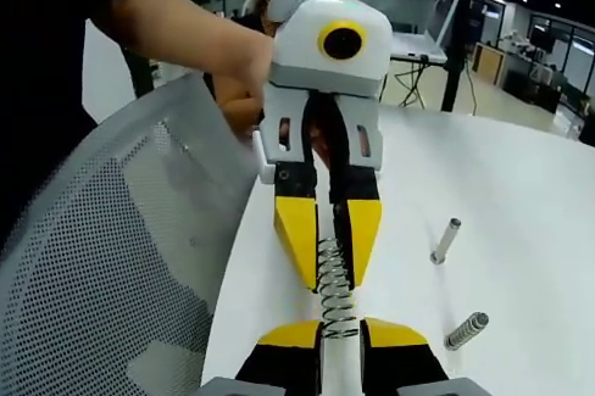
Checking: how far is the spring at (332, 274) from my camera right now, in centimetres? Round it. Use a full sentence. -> In this image, the depth of the spring at (332, 274) is roughly 13 centimetres.
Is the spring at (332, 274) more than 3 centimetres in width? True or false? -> false
